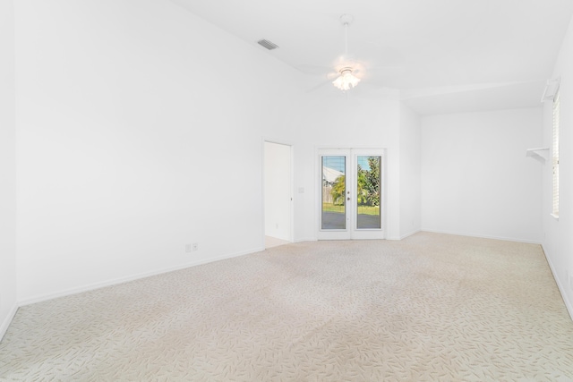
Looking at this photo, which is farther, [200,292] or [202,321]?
[200,292]

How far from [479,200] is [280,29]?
6.62 metres

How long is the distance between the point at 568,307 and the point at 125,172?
5.44 m

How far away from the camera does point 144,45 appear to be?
395 cm

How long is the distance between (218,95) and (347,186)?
367 centimetres

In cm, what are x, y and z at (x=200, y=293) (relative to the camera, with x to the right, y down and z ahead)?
(-105, 126, 350)

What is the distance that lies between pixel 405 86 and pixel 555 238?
398 centimetres

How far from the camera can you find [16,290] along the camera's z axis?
3.04 meters

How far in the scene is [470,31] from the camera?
414cm

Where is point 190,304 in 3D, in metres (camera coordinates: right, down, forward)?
(-1.08, 1.27, 3.20)

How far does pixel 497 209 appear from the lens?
7355 millimetres

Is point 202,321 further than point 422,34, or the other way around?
point 422,34

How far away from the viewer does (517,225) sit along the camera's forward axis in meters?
7.13

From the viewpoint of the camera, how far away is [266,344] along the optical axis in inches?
94.5

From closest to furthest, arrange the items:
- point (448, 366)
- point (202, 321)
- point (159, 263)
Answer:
point (448, 366) → point (202, 321) → point (159, 263)

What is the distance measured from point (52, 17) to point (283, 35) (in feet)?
10.0

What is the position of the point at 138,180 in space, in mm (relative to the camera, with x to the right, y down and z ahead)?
(-2035, -148, 3928)

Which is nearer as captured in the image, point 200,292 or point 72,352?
point 72,352

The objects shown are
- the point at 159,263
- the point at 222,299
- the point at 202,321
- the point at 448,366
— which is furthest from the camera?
the point at 159,263

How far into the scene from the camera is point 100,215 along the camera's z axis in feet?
11.8

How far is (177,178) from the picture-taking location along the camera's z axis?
14.2 ft

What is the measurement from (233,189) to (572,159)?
4515mm

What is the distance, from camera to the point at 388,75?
5941 millimetres
